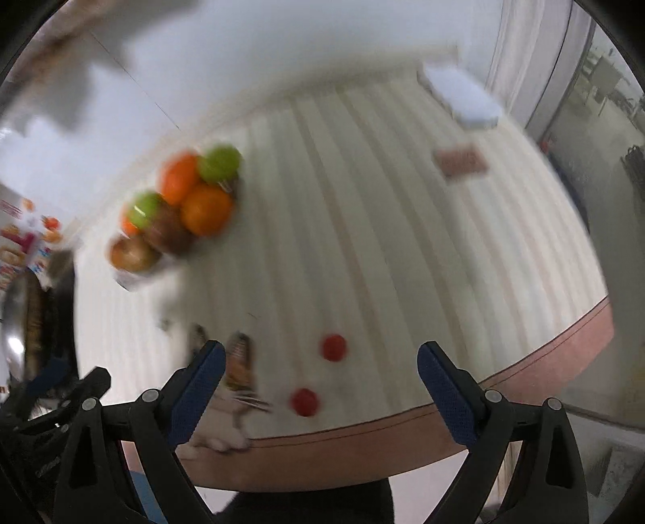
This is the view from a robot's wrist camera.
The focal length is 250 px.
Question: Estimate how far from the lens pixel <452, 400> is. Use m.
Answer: 0.071 meters

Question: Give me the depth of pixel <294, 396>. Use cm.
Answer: 23.8 centimeters

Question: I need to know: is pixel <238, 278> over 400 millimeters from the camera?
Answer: No

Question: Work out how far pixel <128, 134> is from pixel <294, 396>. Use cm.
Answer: 48.9 centimeters

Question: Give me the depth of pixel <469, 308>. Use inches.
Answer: 8.9 inches

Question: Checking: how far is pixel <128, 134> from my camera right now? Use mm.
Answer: 287 millimeters

